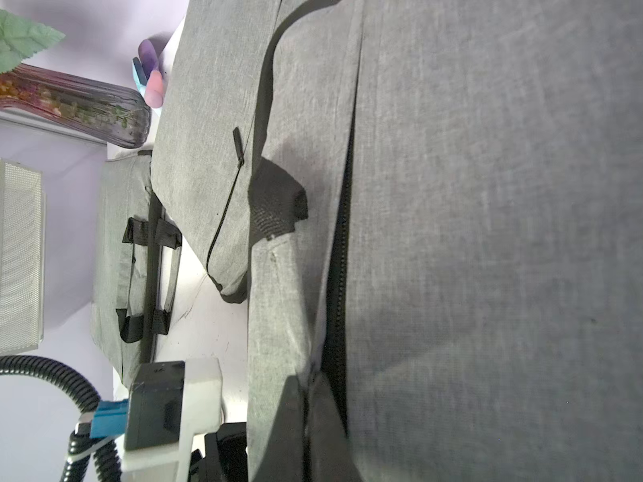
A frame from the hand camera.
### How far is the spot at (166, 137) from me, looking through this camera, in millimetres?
367 millimetres or so.

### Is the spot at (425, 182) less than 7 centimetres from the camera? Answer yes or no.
no

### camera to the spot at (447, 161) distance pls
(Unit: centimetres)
8.8 centimetres, roughly.

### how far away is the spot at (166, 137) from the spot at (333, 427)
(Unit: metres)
About 0.413 metres.

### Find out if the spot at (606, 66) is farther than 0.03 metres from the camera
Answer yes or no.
yes

